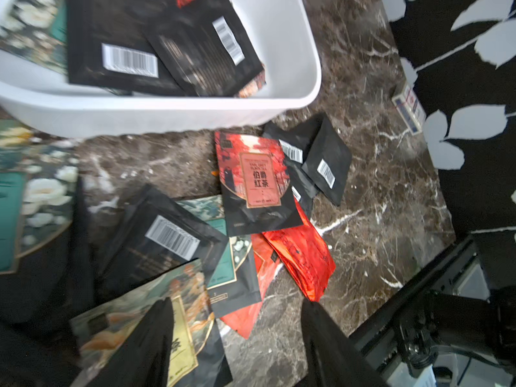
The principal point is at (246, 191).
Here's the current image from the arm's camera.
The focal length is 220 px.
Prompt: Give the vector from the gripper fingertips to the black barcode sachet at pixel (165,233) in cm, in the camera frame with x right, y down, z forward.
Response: (-5.4, -2.1, 5.7)

